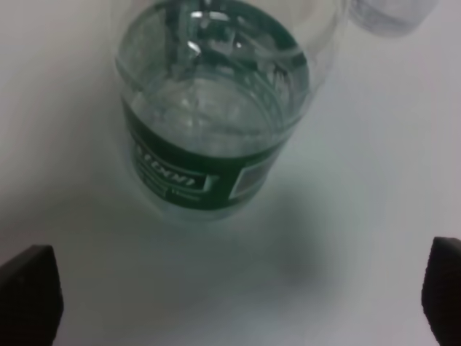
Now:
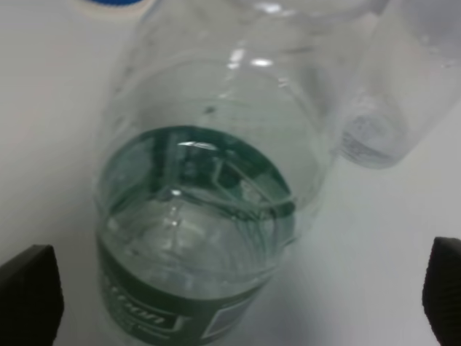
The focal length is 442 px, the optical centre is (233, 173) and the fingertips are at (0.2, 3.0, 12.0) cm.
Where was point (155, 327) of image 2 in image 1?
[187, 189]
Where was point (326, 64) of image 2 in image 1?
out of view
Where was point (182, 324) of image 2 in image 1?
[211, 184]
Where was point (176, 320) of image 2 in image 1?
[205, 180]
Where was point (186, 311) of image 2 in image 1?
[213, 170]
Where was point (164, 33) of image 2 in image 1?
out of view
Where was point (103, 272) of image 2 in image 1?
[135, 142]
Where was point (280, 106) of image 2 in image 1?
out of view
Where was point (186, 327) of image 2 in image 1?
[214, 187]
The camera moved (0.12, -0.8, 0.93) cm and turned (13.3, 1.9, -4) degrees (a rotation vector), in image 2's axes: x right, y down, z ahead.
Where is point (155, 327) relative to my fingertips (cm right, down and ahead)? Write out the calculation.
In image 1: (187, 189)
Lens distortion: small
Corrected for the turn = (187, 189) rotated by (-13.3, -1.9, 4) degrees = (165, 291)
Disparity in y = 291 − 327 = -36 px
Pixels from centre = 291 − 173 = 118 px
Depth = (focal length × move down − pixels from centre × move ahead) / disparity = (442 × (-0.8) − 118 × 0.93) / (-36) = (-353.6 − 109.74) / (-36) = -463.34 / (-36) = 12.9 cm
Right of the camera = (x − centre x) × depth / focal length = (155 − 233) × 12.9 / 442 = -2.3 cm
Down from the camera = (y − centre y) × depth / focal length = (327 − 173) × 12.9 / 442 = 4.5 cm
Offset = (right, down, depth) − fingertips = (-2.3, 4.5, 12.9) − (0.2, 3.0, 12.0) = (-2.5, 1.5, 0.9) cm
Is that point where the fingertips would close? maybe
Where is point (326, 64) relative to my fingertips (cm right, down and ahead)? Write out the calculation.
In image 1: out of view, so can't triangulate
Depth by eye ≈ 31.5 cm
Right of the camera = (x − centre x) × depth / focal length = (326 − 233) × 31.5 / 442 = 6.6 cm
Down from the camera = (y − centre y) × depth / focal length = (64 − 173) × 31.5 / 442 = -7.8 cm
Offset = (right, down, depth) − fingertips = (6.6, -7.8, 31.5) − (0.2, 3.0, 12.0) = (6.4, -10.8, 19.5) cm
Is that point where the fingertips would close? no
